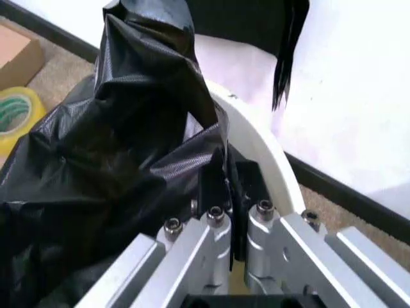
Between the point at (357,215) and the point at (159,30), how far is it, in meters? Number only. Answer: 0.534
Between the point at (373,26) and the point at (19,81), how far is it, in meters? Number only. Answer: 0.732
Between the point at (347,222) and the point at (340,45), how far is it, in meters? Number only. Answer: 0.317
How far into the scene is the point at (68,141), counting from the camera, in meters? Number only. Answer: 0.168
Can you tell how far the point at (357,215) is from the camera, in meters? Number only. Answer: 0.471
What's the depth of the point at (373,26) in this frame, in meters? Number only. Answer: 0.257
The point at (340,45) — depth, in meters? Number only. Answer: 0.288
